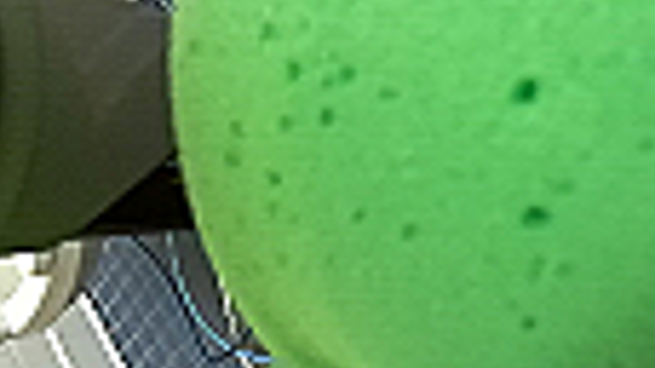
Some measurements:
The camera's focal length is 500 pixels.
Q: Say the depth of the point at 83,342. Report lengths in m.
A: Its depth is about 1.11 m.
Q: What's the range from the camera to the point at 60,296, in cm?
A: Looks like 63 cm.
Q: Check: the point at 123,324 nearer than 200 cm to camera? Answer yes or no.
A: Yes.
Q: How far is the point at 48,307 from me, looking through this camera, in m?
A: 0.63 m.
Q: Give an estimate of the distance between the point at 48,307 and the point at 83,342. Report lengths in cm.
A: About 54 cm apart.
